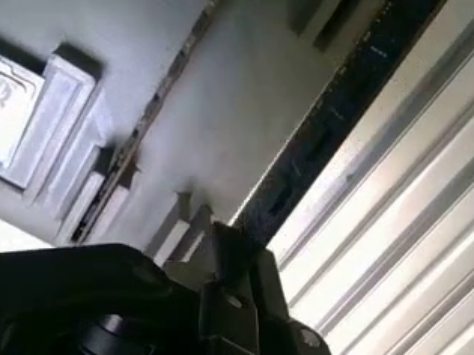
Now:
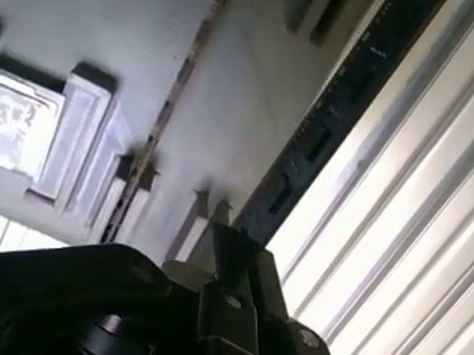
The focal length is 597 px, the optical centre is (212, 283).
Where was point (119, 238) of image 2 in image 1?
[93, 235]
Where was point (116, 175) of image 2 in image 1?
[94, 168]
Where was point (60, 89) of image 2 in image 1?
[40, 70]
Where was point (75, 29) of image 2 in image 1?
[62, 6]
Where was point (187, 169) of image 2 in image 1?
[170, 167]
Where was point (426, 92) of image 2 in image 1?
[426, 109]
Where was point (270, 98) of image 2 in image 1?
[265, 101]
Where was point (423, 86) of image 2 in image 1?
[423, 103]
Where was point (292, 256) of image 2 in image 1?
hidden
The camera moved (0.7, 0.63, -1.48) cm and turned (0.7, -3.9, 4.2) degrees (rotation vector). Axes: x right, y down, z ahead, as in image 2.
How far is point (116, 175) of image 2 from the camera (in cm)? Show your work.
In image 1: (94, 168)
Lens distortion: small
Without the rotation = (94, 168) rotated by (-0.7, 3.9, -4.2) degrees = (128, 184)
Shift in x = 128 - 116 = 12 px
Pixels from centre = 128 - 212 = -84 px
Depth = (focal length * move right - pixels from centre * move ahead) / shift = (597 * 0.7 - (-84) * (-1.48)) / 12 = (417.9 - 124.32) / 12 = 293.58 / 12 = 24.5 cm
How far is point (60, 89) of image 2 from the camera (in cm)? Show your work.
In image 1: (40, 70)
Lens distortion: small
Without the rotation = (40, 70) rotated by (-0.7, 3.9, -4.2) degrees = (69, 93)
Shift in x = 69 - 60 = 9 px, too small to triangulate
Depth ≈ 23.4 cm
